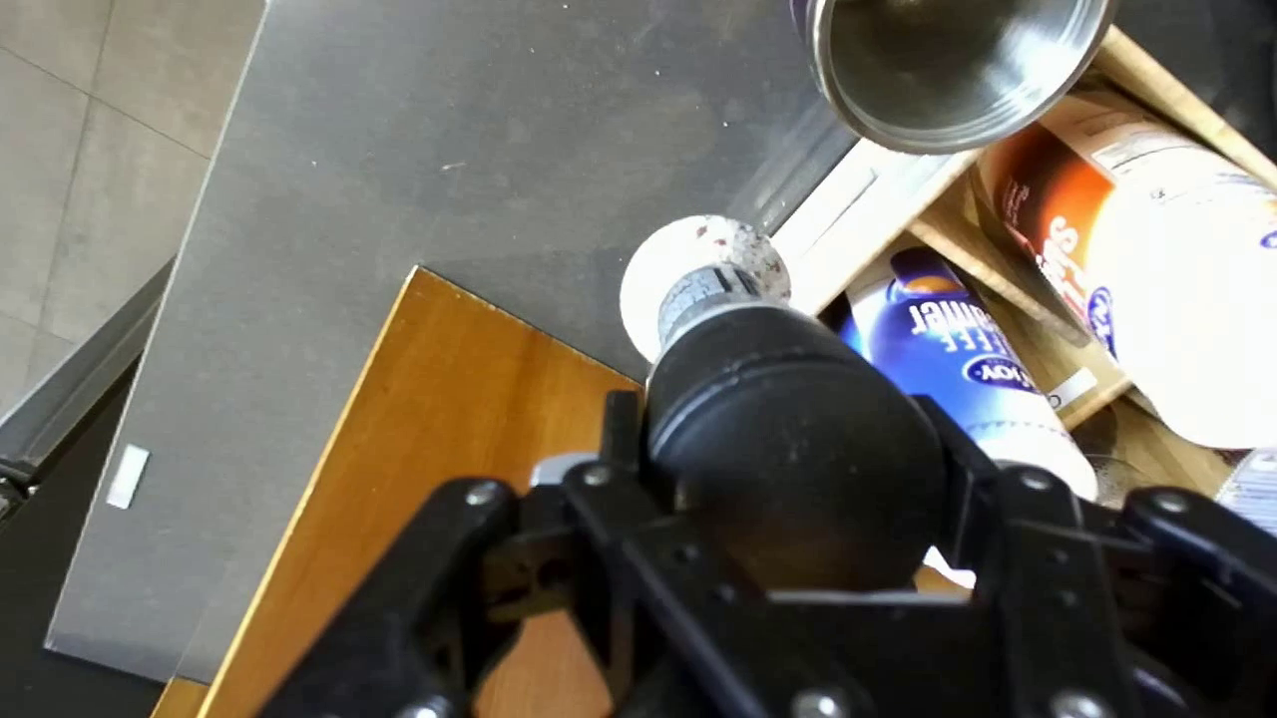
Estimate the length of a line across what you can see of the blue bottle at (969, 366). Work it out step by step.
True span ≈ 13.0 cm
Edge pixels: (878, 286), (1098, 479)
Apparent span = √((1098 - 878)² + (479 - 286)²) = 293 px
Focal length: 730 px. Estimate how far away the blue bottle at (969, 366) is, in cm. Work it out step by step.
Depth = focal length × true span / apparent span = 730 × 13.0 / 293 = 32.4 cm
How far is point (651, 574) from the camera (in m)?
0.091
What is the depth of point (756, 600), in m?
0.086
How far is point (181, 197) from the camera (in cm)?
142.2
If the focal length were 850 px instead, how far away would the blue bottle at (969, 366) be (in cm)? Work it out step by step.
Depth = focal length × true span / apparent span = 850 × 13.0 / 293 = 37.7 cm
